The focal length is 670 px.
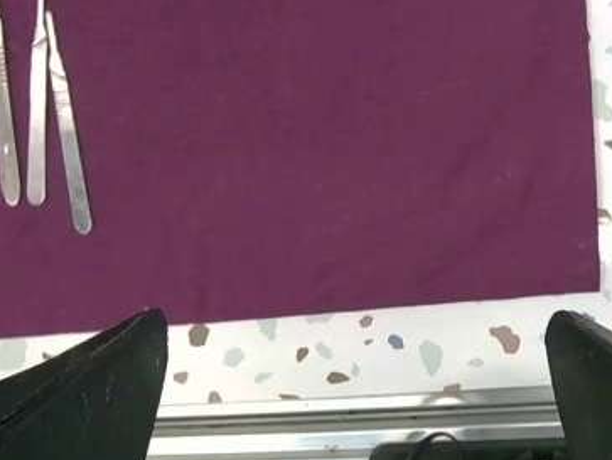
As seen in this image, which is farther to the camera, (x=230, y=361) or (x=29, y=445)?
(x=230, y=361)

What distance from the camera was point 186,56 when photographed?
14.47 inches

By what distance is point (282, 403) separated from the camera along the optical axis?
1.313 ft

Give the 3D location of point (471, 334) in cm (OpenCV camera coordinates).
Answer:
(9.3, 5.9, 36.5)

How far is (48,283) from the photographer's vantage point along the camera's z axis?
417 mm

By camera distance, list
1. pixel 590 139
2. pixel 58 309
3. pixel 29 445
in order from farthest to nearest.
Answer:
1. pixel 58 309
2. pixel 590 139
3. pixel 29 445

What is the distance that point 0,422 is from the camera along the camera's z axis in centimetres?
8.7

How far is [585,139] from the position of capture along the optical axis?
1.077 ft

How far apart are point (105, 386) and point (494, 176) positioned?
269 millimetres

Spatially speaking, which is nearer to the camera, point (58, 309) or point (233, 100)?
point (233, 100)

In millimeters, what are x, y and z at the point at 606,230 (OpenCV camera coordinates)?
(158, 0, 336)

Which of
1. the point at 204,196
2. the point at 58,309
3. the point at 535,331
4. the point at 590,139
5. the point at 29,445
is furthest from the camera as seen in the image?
the point at 58,309

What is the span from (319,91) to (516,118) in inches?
4.09

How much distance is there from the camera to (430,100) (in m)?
0.342

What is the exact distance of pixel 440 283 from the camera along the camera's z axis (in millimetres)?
361

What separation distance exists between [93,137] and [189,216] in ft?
0.232

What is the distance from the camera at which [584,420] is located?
4.73 inches

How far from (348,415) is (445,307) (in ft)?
0.295

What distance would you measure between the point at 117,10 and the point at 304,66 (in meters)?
0.108

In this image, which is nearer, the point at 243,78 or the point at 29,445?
the point at 29,445

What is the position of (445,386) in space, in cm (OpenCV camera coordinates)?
(8.1, 9.0, 37.5)

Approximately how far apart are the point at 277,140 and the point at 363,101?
52 mm

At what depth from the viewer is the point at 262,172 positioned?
371 mm
